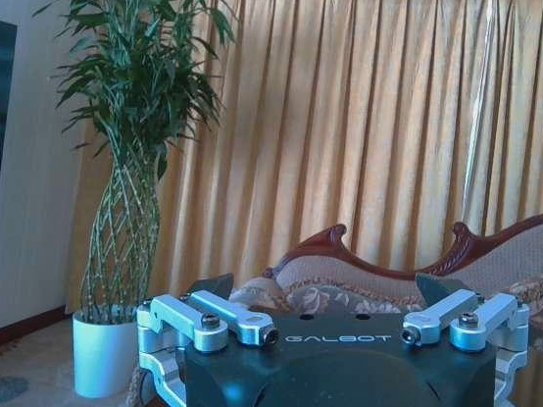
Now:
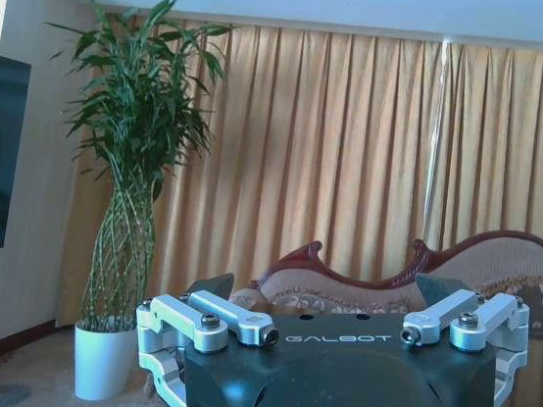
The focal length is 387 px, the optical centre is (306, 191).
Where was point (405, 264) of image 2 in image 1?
[443, 251]
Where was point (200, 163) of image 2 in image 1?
[211, 138]
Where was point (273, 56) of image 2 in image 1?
[292, 16]
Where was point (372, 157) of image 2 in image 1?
[405, 129]
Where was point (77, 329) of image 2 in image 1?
[75, 320]
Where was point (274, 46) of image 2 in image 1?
[293, 5]
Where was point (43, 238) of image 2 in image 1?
[48, 221]
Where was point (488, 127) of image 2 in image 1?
[542, 93]
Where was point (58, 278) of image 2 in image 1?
[66, 262]
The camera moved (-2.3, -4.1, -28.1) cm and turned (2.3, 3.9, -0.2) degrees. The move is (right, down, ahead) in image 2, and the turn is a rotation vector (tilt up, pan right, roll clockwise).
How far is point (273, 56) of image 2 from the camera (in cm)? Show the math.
In image 1: (292, 16)
Lens distortion: small
Corrected for the turn = (292, 16) rotated by (-2.3, -3.9, 0.2) degrees = (267, 34)
Disparity in y = 34 - 56 = -22 px
Pixels from centre = 34 - 191 = -157 px
Depth = (focal length * move down - pixels from centre * move ahead) / disparity = (387 * (-4.1) - (-157) * (-28.1)) / (-22) = (-1586.7 - 4411.7) / (-22) = -5998.4 / (-22) = 272.7 cm
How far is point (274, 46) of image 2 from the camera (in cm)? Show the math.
In image 1: (293, 5)
Lens distortion: small
Corrected for the turn = (293, 5) rotated by (-2.3, -3.9, 0.2) degrees = (268, 23)
Disparity in y = 23 - 46 = -23 px
Pixels from centre = 23 - 191 = -168 px
Depth = (focal length * move down - pixels from centre * move ahead) / disparity = (387 * (-4.1) - (-168) * (-28.1)) / (-23) = (-1586.7 - 4720.8) / (-23) = -6307.5 / (-23) = 274.2 cm
